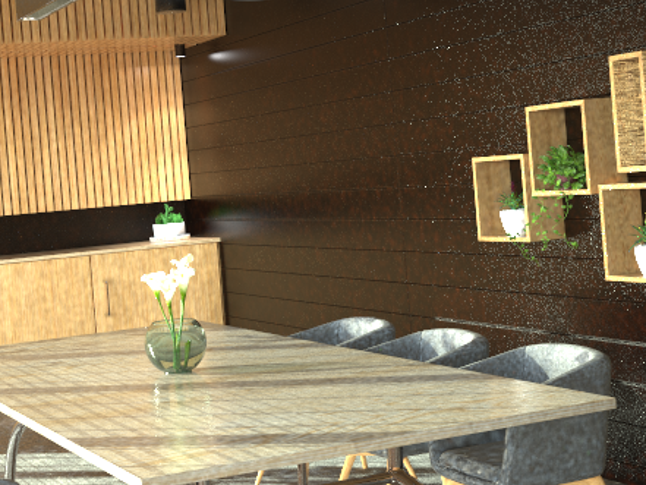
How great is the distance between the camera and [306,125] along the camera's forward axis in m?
10.1

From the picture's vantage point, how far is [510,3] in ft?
25.3

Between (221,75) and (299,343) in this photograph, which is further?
(221,75)

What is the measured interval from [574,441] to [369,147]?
399 cm

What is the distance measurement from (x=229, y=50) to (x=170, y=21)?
1.93ft

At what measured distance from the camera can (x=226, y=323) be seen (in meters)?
11.9

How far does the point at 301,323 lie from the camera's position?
10.6 metres

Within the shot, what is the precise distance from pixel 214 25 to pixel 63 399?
20.4 ft

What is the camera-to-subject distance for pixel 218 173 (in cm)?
1173

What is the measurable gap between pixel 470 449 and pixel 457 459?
139mm

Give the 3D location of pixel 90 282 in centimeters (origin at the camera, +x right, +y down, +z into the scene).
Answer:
(-204, 35, 1129)

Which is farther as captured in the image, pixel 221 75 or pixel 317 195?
pixel 221 75

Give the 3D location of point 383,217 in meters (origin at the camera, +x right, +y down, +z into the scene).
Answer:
(0.42, -0.18, 9.25)

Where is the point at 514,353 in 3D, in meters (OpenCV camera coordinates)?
(0.89, 0.52, 6.23)

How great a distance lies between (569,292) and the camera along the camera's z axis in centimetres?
752

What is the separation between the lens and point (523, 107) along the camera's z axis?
771cm

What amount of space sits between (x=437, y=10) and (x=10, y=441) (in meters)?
3.78

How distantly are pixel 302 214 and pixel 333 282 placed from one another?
0.67 meters

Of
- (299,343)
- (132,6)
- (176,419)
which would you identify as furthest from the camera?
(132,6)

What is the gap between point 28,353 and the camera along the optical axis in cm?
719

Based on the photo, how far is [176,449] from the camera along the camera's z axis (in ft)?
14.4

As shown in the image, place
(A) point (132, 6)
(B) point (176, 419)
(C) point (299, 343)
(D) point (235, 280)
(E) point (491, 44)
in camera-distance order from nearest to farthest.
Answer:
(B) point (176, 419)
(C) point (299, 343)
(E) point (491, 44)
(A) point (132, 6)
(D) point (235, 280)

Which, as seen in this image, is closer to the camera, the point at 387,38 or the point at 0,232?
the point at 387,38
